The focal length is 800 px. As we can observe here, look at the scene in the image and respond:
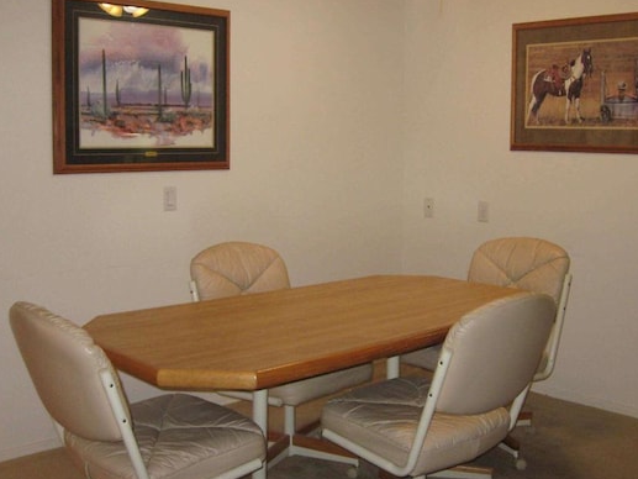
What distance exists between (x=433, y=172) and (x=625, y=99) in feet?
4.25

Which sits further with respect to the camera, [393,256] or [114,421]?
[393,256]

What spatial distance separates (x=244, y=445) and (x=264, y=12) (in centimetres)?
262

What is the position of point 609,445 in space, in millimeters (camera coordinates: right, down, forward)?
(1385, 981, 3842)

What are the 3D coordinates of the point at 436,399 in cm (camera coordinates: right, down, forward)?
(36, 49, 248)

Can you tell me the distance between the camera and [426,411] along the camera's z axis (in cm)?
250

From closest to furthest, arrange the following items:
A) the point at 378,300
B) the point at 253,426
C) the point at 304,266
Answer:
the point at 253,426
the point at 378,300
the point at 304,266

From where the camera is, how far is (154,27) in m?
3.85

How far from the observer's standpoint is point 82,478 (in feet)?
11.1

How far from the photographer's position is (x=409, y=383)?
3.15 meters

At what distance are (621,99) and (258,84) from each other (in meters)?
1.94

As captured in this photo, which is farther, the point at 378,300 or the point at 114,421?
the point at 378,300

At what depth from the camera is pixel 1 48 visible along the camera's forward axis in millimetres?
3365

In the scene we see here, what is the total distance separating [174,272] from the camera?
4063 mm

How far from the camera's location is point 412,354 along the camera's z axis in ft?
12.6

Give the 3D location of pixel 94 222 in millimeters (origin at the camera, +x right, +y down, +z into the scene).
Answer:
(-1056, -78, 3736)

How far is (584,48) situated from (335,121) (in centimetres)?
146

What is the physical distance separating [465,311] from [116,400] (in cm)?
147

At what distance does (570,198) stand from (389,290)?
151cm

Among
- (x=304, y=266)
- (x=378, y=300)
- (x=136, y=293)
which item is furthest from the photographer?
(x=304, y=266)

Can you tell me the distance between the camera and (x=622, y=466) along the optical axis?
3595mm

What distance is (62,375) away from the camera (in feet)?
7.35

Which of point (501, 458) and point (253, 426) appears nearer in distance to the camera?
point (253, 426)
